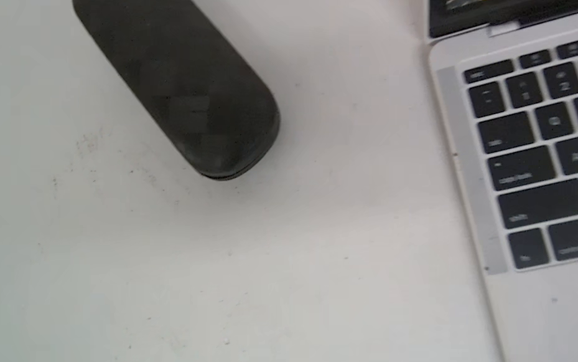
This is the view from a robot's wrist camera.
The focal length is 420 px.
Euclidean distance the long black oval case at column 175, row 61 to point column 488, row 218 (millimeters): 184
depth at the long black oval case at column 175, row 61 (millimeters): 233
depth reading for point column 542, row 310 (millimeters): 201
